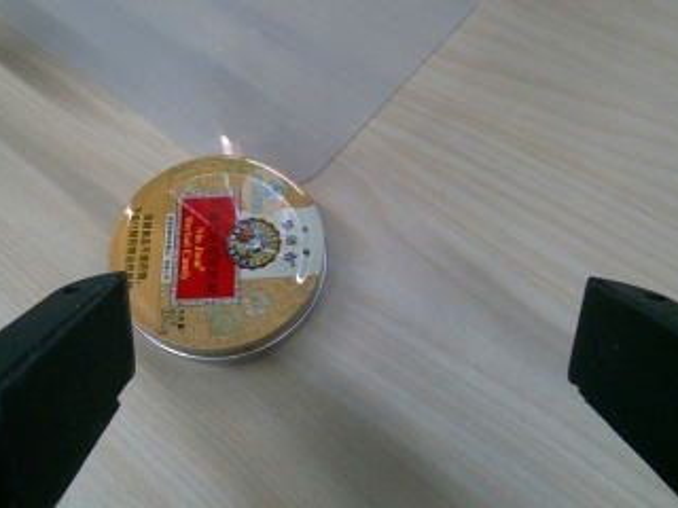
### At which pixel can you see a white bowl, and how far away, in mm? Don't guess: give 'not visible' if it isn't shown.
not visible

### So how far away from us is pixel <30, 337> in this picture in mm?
Around 60 mm.

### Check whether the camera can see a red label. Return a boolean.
true

